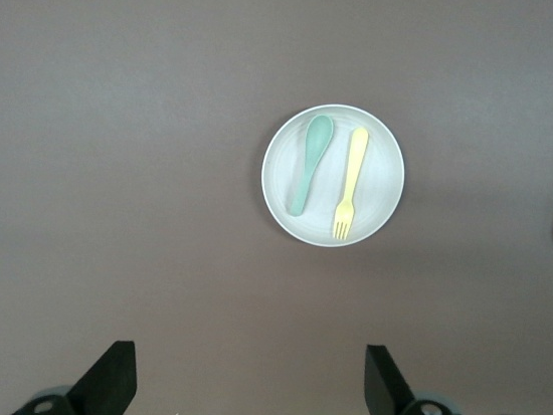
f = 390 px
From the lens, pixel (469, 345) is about 61 centimetres away.
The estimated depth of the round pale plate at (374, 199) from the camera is 57 centimetres.
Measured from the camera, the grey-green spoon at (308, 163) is 55 centimetres away.
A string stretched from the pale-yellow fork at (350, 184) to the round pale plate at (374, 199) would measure 4 centimetres.
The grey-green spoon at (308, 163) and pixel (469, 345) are 39 centimetres apart.
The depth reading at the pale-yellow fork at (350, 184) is 56 centimetres.
